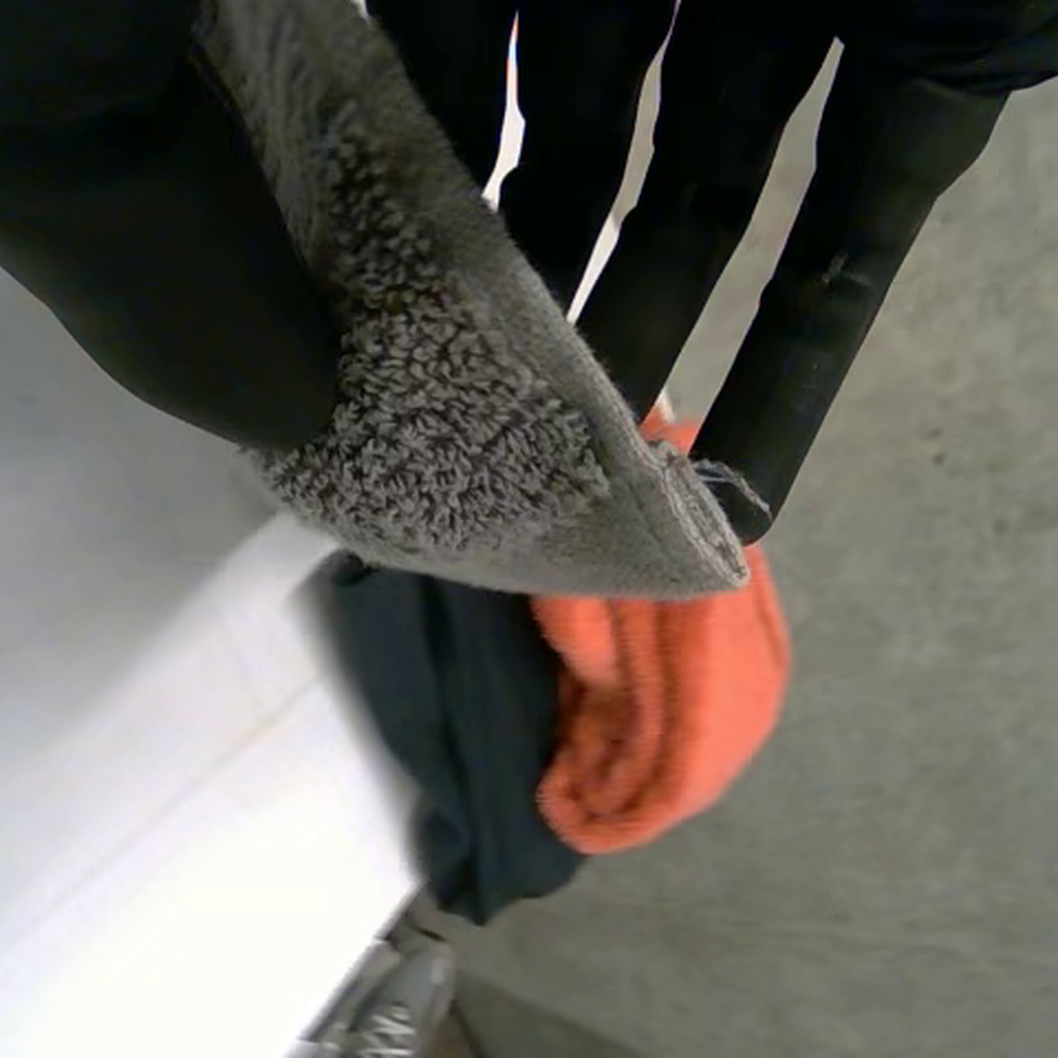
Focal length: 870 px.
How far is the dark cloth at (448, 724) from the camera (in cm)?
39.5
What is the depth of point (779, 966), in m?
1.036
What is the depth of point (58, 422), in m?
0.320
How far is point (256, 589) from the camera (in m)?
0.385
